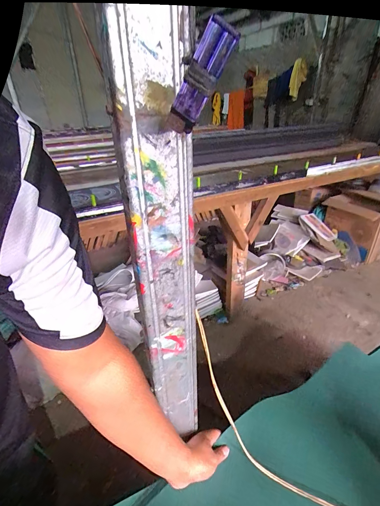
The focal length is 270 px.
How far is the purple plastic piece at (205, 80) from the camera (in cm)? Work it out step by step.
Edges: (225, 21), (177, 116)
Actual span: about 8.1 cm
Apparent span = sqrt((225 - 177)^2 + (116 - 21)^2) = 106 px
Distance from the camera = focal length * actual span / apparent span = 270 * 8.1 / 106 = 20.6 cm
